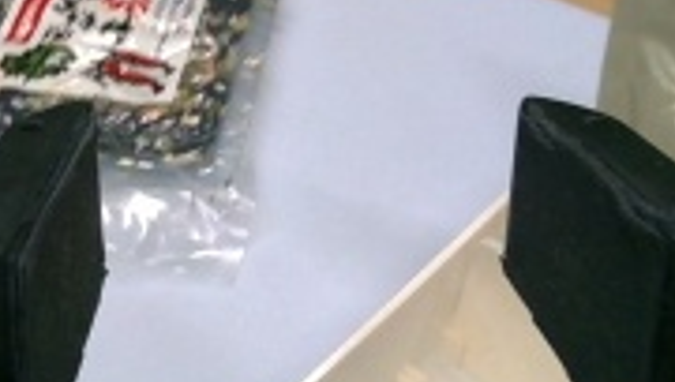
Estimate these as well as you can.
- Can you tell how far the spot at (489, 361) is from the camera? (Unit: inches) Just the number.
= 10.9
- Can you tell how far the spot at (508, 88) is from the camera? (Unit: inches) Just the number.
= 15.9
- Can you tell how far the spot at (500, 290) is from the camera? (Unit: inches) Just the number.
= 10.2
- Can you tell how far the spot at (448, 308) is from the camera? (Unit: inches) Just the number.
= 10.7
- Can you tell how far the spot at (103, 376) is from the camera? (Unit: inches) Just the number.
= 11.1
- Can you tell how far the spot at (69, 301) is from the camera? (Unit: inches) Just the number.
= 3.2
